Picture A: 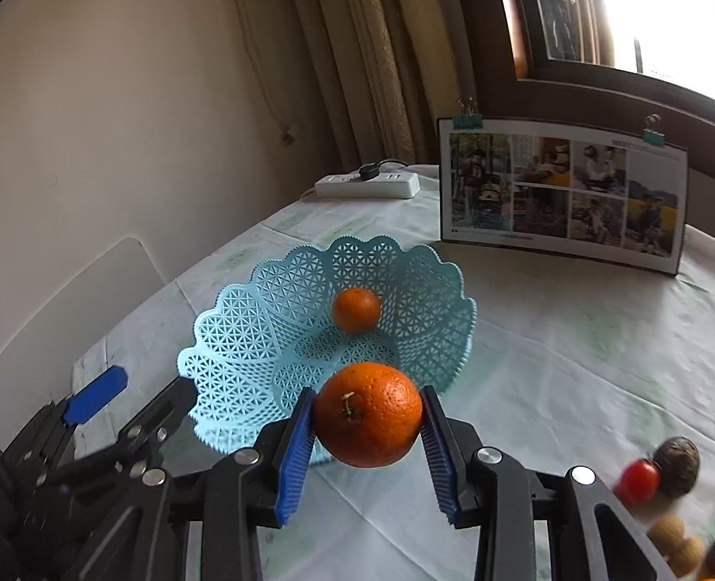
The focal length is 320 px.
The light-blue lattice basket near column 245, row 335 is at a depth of 270mm.
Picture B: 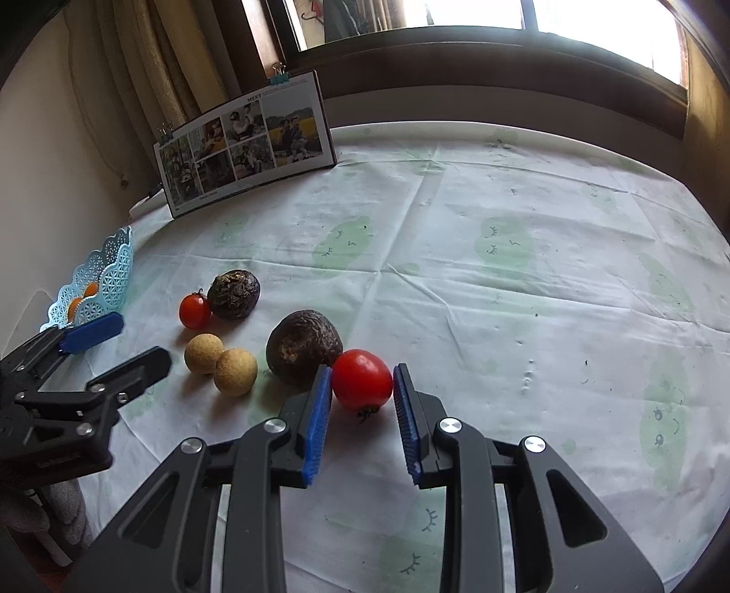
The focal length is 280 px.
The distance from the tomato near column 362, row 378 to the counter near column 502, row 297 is 98mm.
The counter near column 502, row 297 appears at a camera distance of 151mm.
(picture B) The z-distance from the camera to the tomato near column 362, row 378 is 110mm.
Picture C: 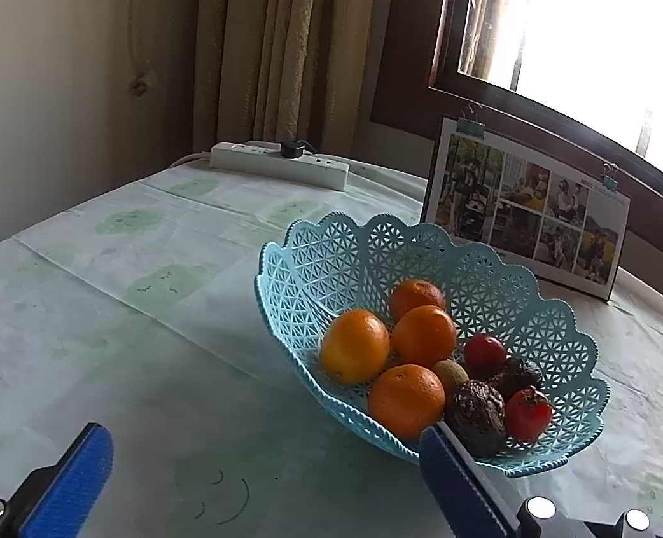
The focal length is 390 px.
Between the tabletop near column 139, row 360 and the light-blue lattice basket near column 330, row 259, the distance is 142mm.
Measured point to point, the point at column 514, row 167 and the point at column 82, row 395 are 445mm apart.
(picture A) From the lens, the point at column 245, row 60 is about 632mm away.
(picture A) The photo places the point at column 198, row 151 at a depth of 660mm.
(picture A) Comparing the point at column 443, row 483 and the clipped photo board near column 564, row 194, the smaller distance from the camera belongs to the point at column 443, row 483.
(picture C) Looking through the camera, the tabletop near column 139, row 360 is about 192mm away.
